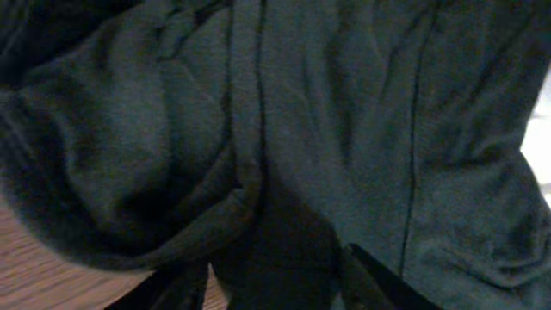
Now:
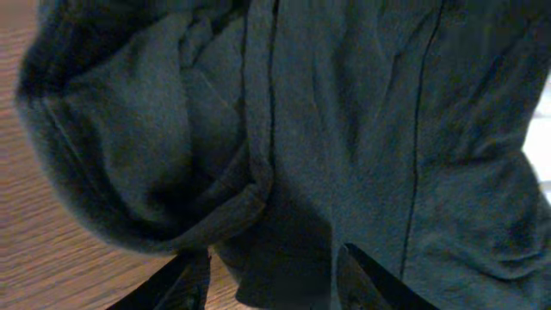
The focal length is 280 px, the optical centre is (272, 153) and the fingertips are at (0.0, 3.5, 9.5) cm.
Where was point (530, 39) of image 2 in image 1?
[529, 36]
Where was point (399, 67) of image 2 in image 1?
[395, 63]
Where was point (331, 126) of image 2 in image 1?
[324, 125]
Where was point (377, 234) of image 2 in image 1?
[374, 242]
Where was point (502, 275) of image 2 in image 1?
[501, 283]
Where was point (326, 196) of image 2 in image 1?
[322, 202]
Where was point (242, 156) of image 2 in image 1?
[228, 157]
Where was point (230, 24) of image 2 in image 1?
[215, 14]
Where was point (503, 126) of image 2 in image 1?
[501, 126]
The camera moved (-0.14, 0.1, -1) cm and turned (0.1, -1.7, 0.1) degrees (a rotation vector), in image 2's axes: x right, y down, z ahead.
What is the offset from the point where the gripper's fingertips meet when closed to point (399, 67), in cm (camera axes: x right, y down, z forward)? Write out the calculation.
In image 1: (395, 63)
Lens distortion: small
With the camera's turn undone = (395, 63) rotated by (-0.1, 1.7, -0.1) degrees = (405, 62)
Parallax in x = 405 - 399 = 6 px, too small to triangulate
Depth ≈ 13.1 cm
Right of the camera = (x - centre x) · depth / focal length = (399 - 272) · 13.1 / 280 = 5.9 cm
Down from the camera = (y - centre y) · depth / focal length = (67 - 153) · 13.1 / 280 = -4.0 cm
From the fingertips = (right, down, depth) - fingertips = (5.9, -4.0, 13.1) - (0.0, 3.5, 9.5) = (5.9, -7.5, 3.6) cm
Between the fingers? no
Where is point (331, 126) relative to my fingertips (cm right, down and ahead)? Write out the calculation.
In image 1: (324, 125)
Lens distortion: small
With the camera's turn undone = (324, 125) rotated by (-0.1, 1.7, -0.1) degrees = (333, 125)
Parallax in x = 333 - 331 = 2 px, too small to triangulate
Depth ≈ 11.7 cm
Right of the camera = (x - centre x) · depth / focal length = (331 - 272) · 11.7 / 280 = 2.5 cm
Down from the camera = (y - centre y) · depth / focal length = (126 - 153) · 11.7 / 280 = -1.1 cm
From the fingertips = (right, down, depth) - fingertips = (2.5, -1.1, 11.7) - (0.0, 3.5, 9.5) = (2.5, -4.6, 2.2) cm
Between the fingers? no
